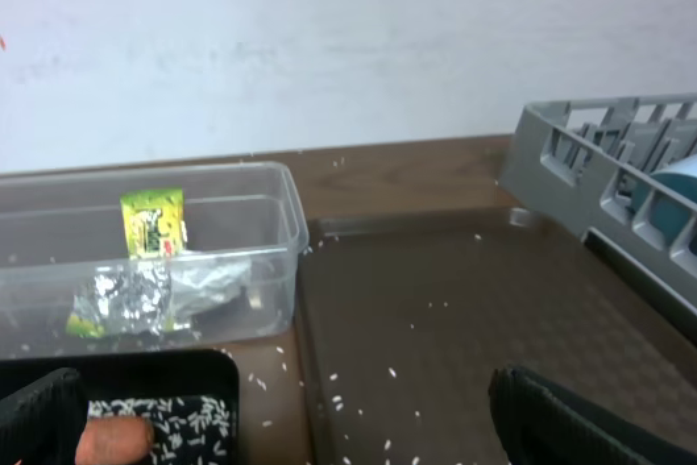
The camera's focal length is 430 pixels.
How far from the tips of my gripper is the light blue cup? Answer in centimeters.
The gap is 40.8 centimeters.
